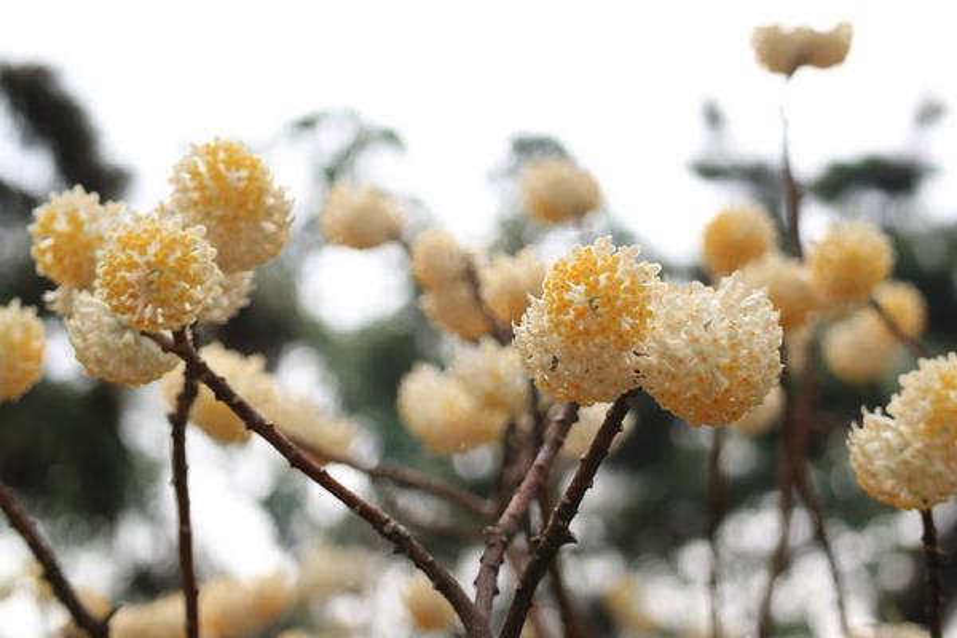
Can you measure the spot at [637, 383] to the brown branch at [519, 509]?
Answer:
Around 8.3 centimetres
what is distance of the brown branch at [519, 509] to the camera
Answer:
Around 57.9 centimetres
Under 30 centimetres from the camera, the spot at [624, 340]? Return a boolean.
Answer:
False
